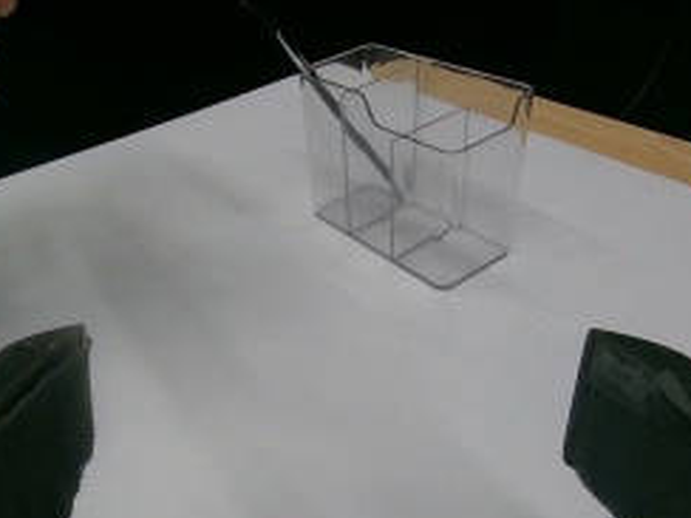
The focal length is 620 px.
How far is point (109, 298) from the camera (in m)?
0.39
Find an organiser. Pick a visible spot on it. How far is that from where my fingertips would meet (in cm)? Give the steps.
Where the fingertips would meet: at (316, 369), depth: about 11.2 cm
Organiser: at (417, 120), depth: about 37.9 cm
Ahead = object depth - fingertip depth = 37.9 - 11.2 = 26.7 cm
Right of the fingertips: about 8.3 cm
Down from the fingertips: about -13.8 cm
Total distance = sqrt(ahead^2 + right^2 + down^2) = sqrt(26.7^2 + 8.3^2 + (-13.8)^2) = 31.2 cm
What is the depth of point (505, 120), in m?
0.33
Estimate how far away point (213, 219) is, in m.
0.45
